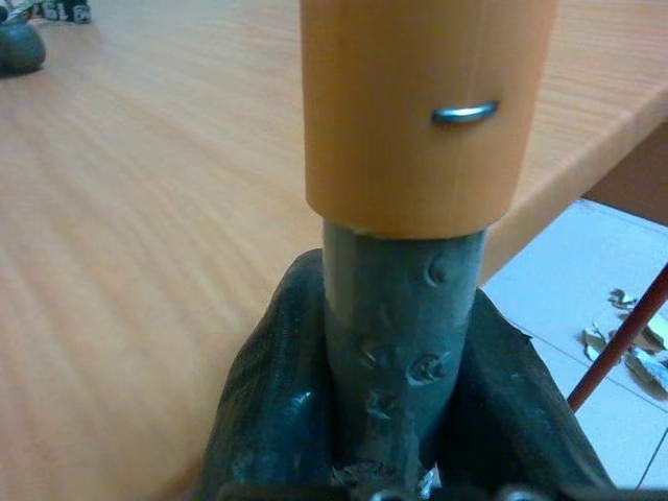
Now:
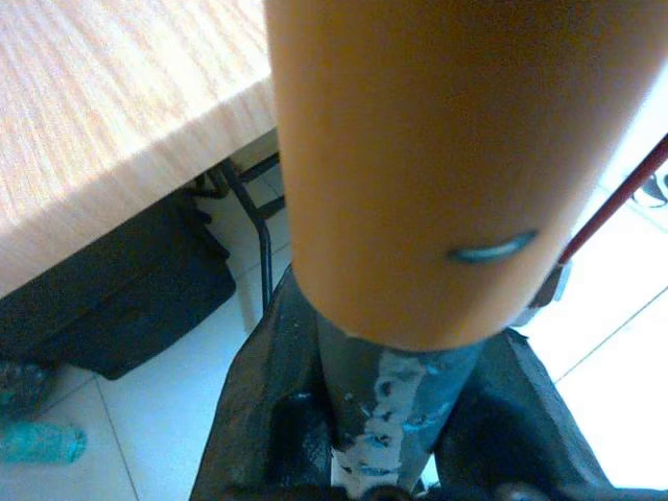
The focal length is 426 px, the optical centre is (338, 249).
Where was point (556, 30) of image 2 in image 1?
out of view
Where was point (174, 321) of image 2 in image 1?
out of view
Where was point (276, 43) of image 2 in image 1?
moved
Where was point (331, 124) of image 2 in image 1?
moved
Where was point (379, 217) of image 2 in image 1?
moved
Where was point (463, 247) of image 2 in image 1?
moved
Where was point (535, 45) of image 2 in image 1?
out of view
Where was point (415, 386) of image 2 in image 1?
moved
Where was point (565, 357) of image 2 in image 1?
out of view
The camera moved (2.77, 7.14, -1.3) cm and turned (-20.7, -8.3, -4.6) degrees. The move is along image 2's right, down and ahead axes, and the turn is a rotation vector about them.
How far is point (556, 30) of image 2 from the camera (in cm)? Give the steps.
Match in image 1: out of view, so can't triangulate
Depth by eye: about 3.8 cm
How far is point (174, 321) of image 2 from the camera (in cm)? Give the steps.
Match in image 1: out of view, so can't triangulate
Depth by eye: about 84.3 cm
